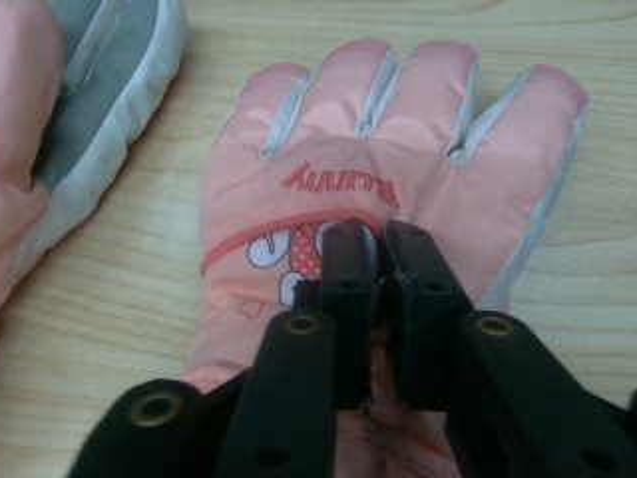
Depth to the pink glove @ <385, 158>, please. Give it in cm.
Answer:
12.4 cm or so.
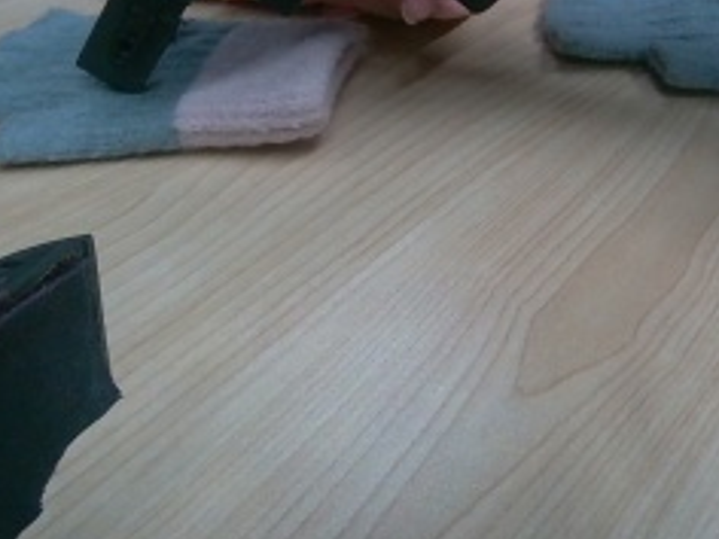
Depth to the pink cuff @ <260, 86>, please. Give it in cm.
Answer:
23.1 cm or so.
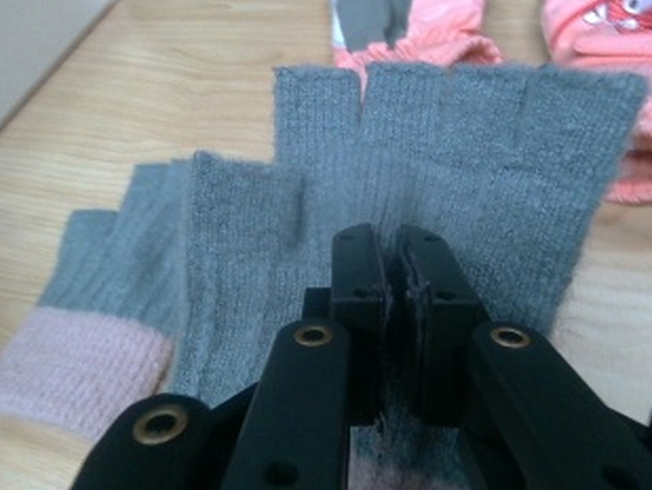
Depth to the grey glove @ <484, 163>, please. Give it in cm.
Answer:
10.7 cm or so.
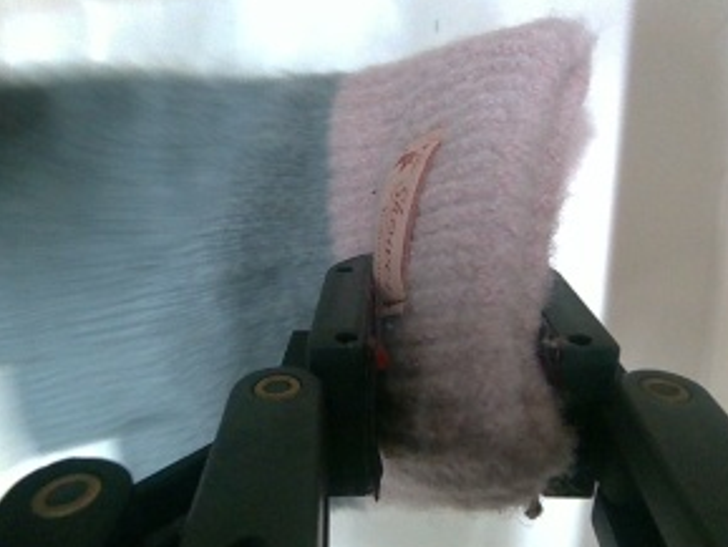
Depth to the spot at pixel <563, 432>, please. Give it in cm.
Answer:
8.2 cm or so.
